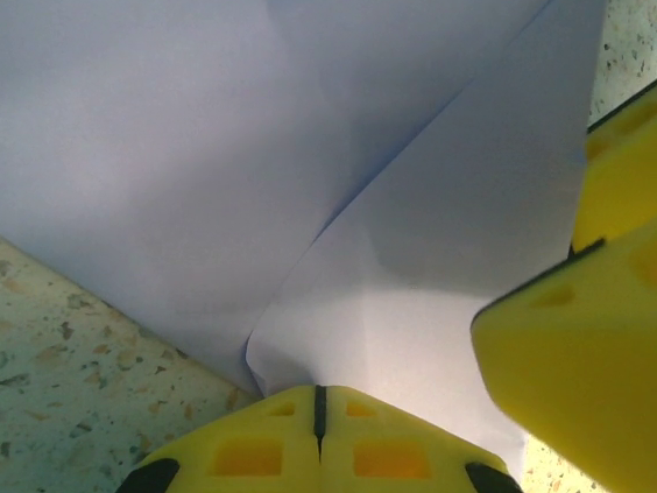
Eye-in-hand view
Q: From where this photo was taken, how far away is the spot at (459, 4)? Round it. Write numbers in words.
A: Eleven centimetres
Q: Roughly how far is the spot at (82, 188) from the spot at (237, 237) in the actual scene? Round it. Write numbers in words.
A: Three centimetres
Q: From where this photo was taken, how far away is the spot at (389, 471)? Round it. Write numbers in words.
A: Seven centimetres
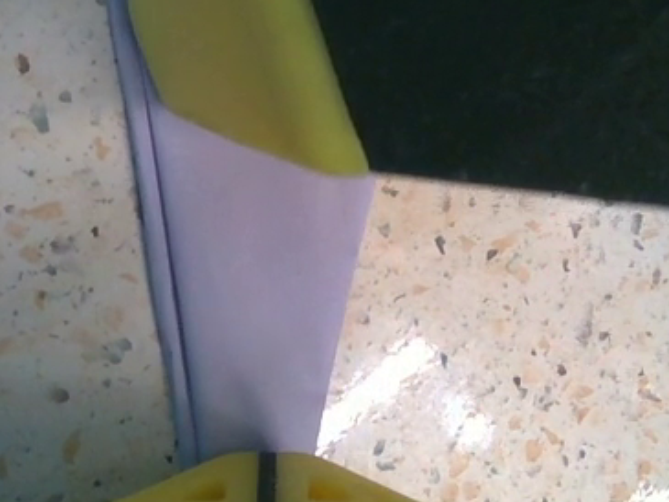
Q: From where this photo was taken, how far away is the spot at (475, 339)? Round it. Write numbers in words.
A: Eleven centimetres
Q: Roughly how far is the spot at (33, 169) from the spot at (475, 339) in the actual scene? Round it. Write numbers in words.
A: Seven centimetres
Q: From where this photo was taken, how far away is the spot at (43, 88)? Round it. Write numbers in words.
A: Eight centimetres
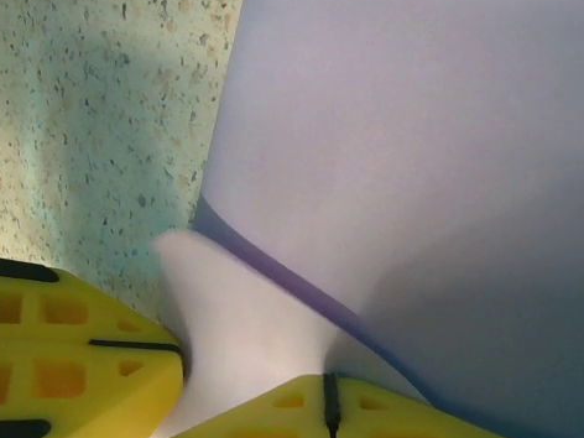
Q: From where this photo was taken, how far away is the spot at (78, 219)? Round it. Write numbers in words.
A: Sixteen centimetres
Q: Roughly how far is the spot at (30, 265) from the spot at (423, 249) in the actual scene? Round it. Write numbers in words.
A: Ten centimetres
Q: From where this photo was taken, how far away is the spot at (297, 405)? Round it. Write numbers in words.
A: Eight centimetres
